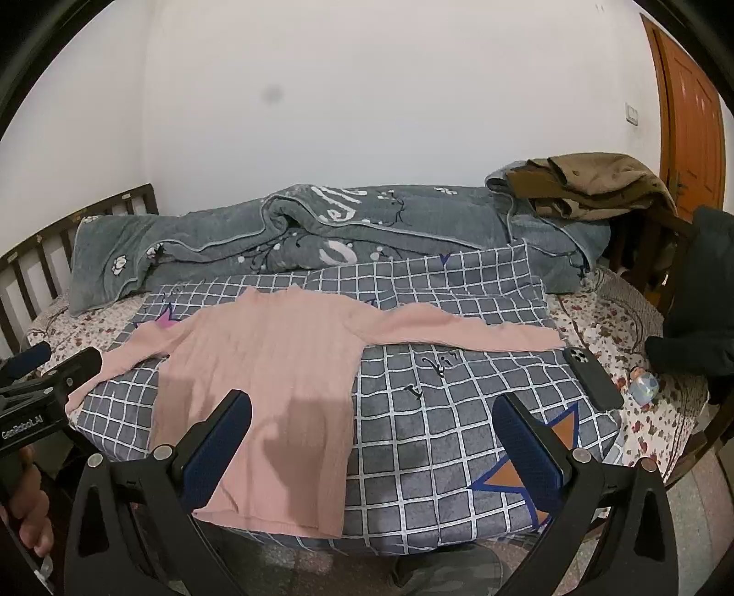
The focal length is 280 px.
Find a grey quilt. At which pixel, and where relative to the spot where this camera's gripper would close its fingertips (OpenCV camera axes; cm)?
(298, 229), offset (-19.7, -26.1, 58.8)

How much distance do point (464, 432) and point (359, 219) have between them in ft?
1.895

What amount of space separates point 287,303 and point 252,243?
10.02 inches

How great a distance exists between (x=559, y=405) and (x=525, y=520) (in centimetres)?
17.3

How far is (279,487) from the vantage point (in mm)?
273

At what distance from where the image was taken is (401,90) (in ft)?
2.555

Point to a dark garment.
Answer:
(697, 298)

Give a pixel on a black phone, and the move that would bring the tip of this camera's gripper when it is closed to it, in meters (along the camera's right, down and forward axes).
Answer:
(592, 378), offset (0.362, 0.071, 0.227)

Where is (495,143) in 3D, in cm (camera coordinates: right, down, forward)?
(45.8, -63.2, 84.6)

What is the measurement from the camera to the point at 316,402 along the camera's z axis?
1.180 feet

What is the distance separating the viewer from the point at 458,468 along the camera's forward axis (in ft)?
0.938

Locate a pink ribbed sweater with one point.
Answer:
(271, 366)

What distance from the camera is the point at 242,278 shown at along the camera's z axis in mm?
676

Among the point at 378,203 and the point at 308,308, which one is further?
the point at 378,203

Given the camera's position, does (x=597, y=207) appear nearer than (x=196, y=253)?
Yes

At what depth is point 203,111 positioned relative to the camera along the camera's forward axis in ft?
2.654

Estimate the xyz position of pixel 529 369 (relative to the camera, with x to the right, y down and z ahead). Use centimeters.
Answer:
(23.9, 8.5, 37.8)

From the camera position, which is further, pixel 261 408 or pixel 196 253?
pixel 196 253

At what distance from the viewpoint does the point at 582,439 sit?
0.280 meters

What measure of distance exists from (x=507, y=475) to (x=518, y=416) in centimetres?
26.0

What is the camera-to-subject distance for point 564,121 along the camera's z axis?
74.5cm

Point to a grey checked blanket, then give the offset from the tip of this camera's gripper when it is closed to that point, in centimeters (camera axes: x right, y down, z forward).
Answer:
[450,412], offset (9.8, 9.0, 20.6)
